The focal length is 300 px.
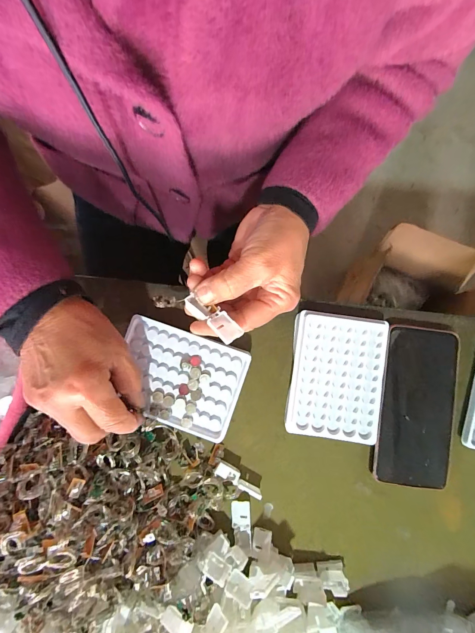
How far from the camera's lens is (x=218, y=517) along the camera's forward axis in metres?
0.321

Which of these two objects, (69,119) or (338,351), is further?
(338,351)

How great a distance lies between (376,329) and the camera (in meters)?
0.307

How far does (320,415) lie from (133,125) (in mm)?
317

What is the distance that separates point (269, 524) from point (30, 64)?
44.2cm

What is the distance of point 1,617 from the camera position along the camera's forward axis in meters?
0.270

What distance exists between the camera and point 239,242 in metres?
0.281

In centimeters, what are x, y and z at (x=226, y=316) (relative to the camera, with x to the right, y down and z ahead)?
(-1.0, 0.0, 25.3)

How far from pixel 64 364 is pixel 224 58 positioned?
0.234m

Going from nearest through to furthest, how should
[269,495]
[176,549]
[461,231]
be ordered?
[176,549] → [269,495] → [461,231]

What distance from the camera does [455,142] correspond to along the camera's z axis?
3.742ft

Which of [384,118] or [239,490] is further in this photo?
[239,490]

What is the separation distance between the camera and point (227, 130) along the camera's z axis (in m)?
0.251

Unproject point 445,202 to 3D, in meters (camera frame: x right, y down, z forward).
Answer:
(0.767, -0.421, 1.099)

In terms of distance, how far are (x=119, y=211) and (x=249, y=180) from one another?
0.606ft

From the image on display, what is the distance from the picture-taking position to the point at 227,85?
20.7 centimetres

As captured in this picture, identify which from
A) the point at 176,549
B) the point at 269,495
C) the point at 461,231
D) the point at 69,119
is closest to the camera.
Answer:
the point at 69,119

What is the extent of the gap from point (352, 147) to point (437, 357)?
8.90 inches

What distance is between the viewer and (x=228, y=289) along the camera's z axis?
0.775ft

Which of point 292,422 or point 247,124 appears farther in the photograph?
point 292,422

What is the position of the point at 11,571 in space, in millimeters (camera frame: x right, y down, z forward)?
(-195, 220, 257)

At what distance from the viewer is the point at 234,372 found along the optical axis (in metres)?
0.307

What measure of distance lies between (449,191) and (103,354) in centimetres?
133.9
